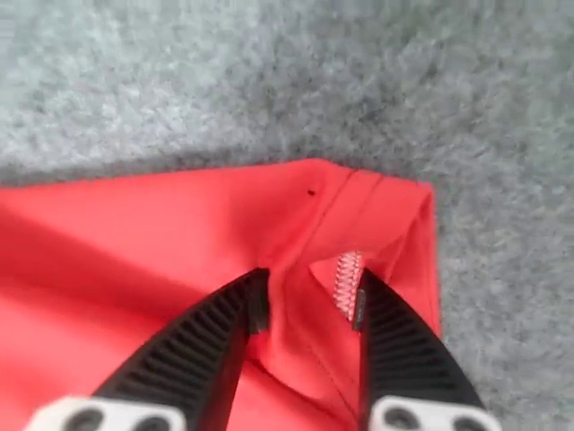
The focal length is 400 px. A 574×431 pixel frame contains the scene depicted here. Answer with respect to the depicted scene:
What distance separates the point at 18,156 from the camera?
4.61 inches

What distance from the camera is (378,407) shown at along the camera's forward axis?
75 millimetres

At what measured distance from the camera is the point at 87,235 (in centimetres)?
12.1

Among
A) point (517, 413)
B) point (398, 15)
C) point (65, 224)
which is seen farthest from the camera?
point (517, 413)

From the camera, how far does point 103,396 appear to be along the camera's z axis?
79 millimetres

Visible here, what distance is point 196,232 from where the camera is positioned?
0.384 feet

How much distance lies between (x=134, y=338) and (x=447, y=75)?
0.12m

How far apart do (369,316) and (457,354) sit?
55 mm

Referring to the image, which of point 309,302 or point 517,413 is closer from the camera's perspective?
point 309,302

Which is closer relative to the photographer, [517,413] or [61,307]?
[61,307]

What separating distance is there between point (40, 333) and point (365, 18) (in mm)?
131

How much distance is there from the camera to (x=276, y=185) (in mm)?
112

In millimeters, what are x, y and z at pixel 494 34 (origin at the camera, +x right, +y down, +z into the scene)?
(49, -45, 100)

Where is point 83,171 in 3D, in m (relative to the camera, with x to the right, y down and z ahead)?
(-0.061, -0.013, 0.118)

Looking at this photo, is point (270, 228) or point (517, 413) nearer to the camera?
point (270, 228)

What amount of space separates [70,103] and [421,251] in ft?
0.35

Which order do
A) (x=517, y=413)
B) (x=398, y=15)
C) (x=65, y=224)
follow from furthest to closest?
(x=517, y=413) → (x=65, y=224) → (x=398, y=15)

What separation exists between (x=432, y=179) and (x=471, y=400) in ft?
0.19

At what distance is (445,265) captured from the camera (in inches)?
4.92

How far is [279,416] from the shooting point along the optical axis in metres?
0.13

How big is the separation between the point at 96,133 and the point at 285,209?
0.187ft

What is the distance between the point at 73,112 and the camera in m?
0.11

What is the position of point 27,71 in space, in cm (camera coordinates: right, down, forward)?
(-7.2, -3.9, 10.8)
